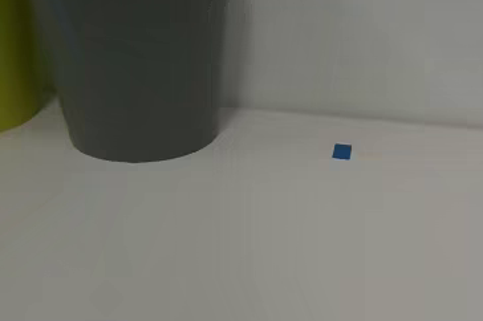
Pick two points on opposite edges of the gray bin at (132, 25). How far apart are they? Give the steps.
Real span: about 16.5 cm
Opposite edges: (39, 27), (222, 38)
Span in the image = sqrt((222 - 39)^2 + (38 - 27)^2) = 183 px
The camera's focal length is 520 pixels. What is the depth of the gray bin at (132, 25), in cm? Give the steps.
Depth = focal length * real span / span in the image = 520 * 16.5 / 183 = 46.9 cm
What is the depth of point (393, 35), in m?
0.609
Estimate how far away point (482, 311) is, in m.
0.355
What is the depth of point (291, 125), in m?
0.628
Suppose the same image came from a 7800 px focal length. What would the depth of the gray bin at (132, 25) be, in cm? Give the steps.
Depth = focal length * real span / span in the image = 7800 * 16.5 / 183 = 703.3 cm
